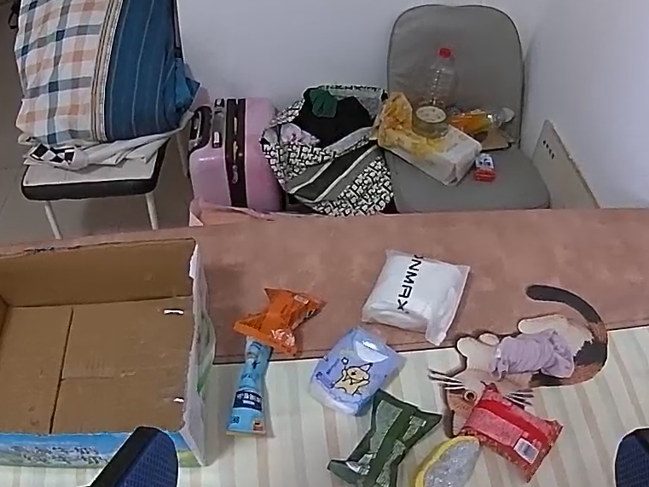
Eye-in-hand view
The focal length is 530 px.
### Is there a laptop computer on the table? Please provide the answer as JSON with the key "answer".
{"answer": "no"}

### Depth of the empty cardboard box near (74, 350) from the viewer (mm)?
582

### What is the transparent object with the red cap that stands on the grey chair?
A plastic bottle

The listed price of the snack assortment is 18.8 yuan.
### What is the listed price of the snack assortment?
The listed price of the snack assortment is 18.8 yuan.

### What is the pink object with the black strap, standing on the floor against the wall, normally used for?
Carrying belongings when travelling

